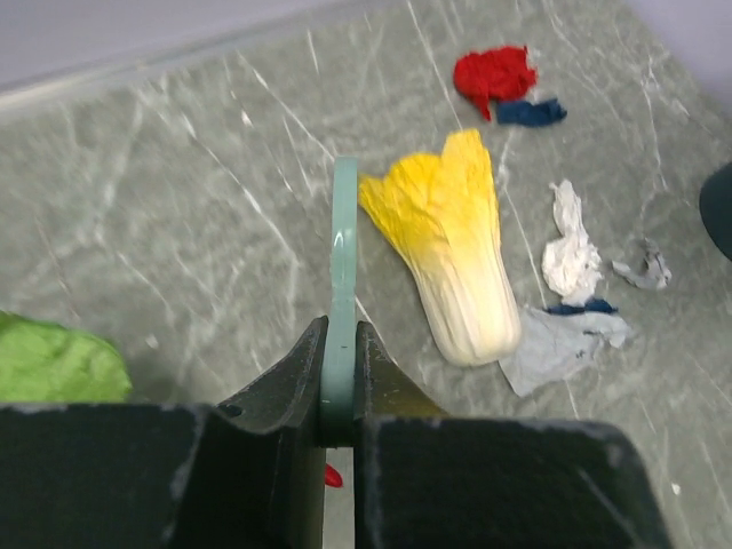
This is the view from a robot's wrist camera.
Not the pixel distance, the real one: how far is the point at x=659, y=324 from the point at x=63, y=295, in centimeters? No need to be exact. The segment joining the point at x=659, y=324 and the point at x=63, y=295 has a length of 59 cm.
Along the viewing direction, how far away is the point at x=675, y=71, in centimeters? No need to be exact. The point at x=675, y=71 appears at a camera distance of 63 cm.
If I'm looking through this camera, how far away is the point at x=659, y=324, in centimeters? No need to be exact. Measured from the camera, the point at x=659, y=324 is 48 cm away.
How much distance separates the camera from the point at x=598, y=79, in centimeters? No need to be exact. The point at x=598, y=79 lies at roughly 60 cm from the camera.
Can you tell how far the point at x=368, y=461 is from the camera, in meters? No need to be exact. The distance between the lens and the point at x=368, y=461 is 0.03 m.
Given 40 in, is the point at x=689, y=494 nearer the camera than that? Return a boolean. true
